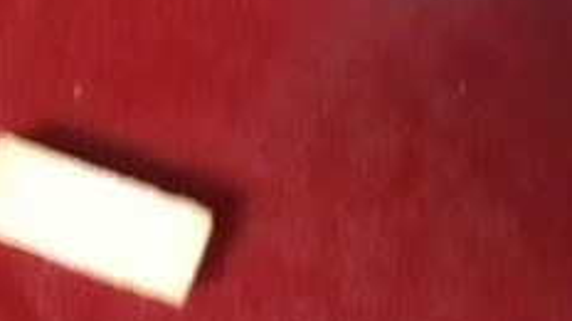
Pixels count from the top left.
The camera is 17.8 inches above the table.
